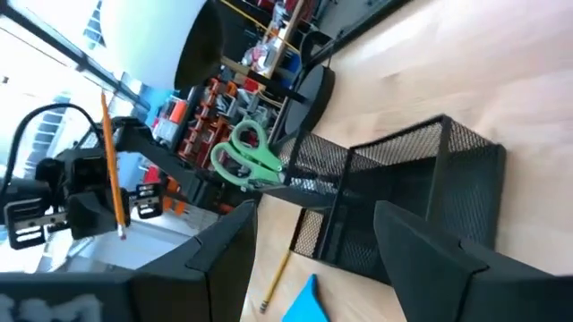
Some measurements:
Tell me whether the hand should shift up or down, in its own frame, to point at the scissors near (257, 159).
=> down
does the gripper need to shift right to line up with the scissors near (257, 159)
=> nope
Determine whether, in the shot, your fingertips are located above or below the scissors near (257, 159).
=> below
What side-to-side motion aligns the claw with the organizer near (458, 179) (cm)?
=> right by 8.8 centimetres
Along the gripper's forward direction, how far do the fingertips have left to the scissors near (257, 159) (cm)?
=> 21.5 centimetres
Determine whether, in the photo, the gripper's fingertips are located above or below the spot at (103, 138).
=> below
